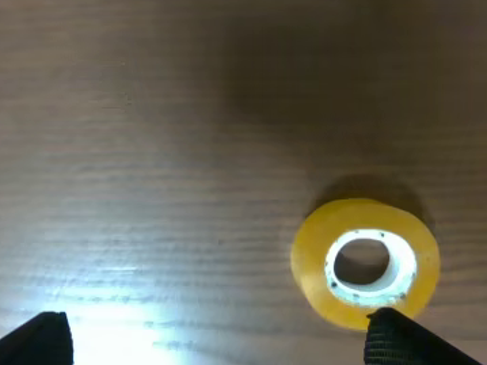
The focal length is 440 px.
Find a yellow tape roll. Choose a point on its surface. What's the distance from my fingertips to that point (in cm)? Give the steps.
Where the fingertips would meet: pixel (213, 342), depth ≈ 9.5 cm
Yellow tape roll: pixel (352, 219), depth ≈ 18.0 cm
Ahead = object depth - fingertip depth = 18.0 - 9.5 = 8.5 cm
Right of the fingertips ≈ 5.7 cm
Down from the fingertips ≈ -1.9 cm
Total distance = √(ahead² + right² + down²) = √(8.5² + 5.7² + (-1.9)²) = 10.4 cm
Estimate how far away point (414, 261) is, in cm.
17.9
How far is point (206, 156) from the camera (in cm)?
19.0
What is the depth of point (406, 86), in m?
0.19
